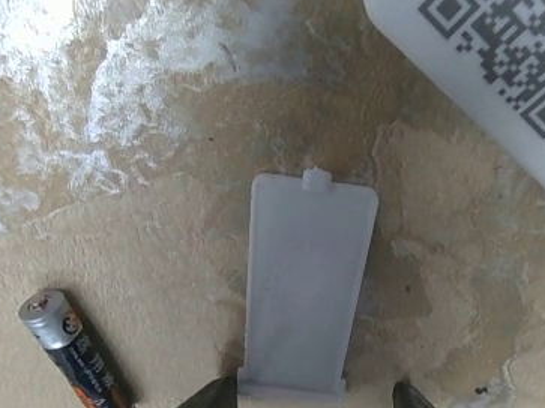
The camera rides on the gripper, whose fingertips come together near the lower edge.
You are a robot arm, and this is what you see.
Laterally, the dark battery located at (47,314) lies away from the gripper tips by 0.06 meters to the left.
